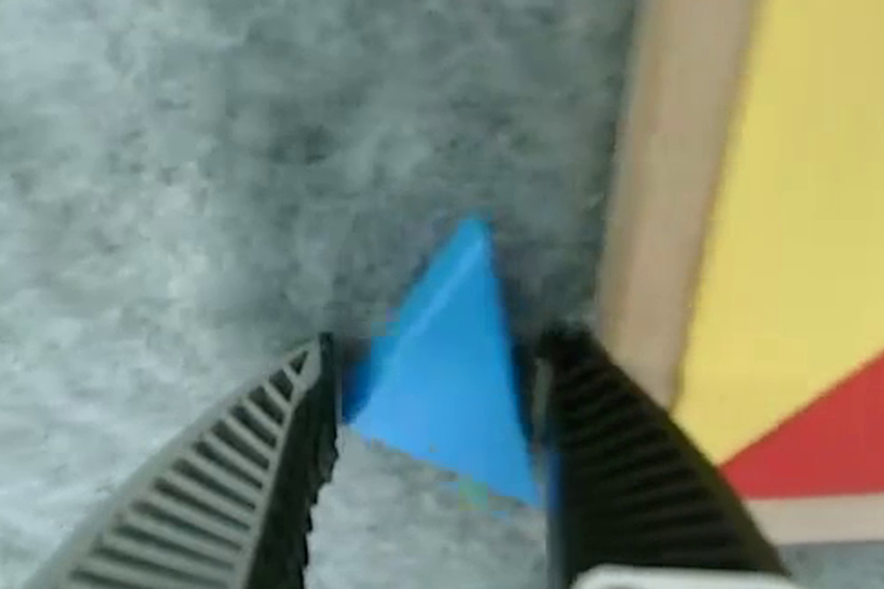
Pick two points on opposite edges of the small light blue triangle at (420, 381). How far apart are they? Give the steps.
Real size ≈ 2.5 cm
Endpoints: (345, 398), (515, 361)
Size in pixels = √((515 − 345)² + (398 − 361)²) = 174 px
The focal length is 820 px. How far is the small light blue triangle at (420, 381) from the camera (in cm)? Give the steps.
Distance = focal length × real size / size in pixels = 820 × 2.5 / 174 = 11.8 cm
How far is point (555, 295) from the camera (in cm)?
11.3
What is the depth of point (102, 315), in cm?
10.9
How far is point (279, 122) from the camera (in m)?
0.10
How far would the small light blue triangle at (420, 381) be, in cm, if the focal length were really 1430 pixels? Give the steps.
Distance = focal length × real size / size in pixels = 1430 × 2.5 / 174 = 20.5 cm
